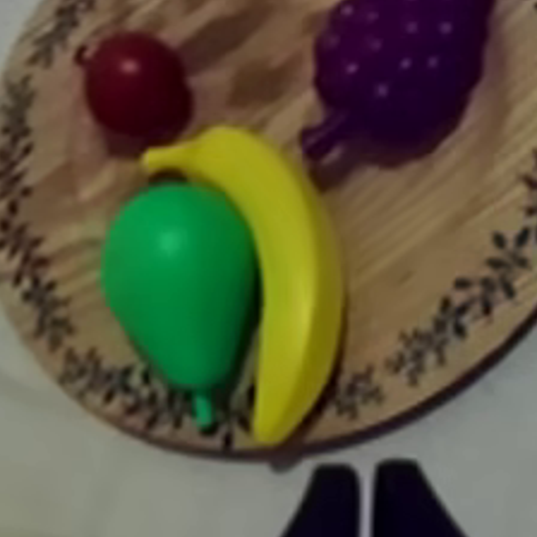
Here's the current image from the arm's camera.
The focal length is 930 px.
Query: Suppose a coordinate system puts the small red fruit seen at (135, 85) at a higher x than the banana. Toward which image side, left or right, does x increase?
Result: Left
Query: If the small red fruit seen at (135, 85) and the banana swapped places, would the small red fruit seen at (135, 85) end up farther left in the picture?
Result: No
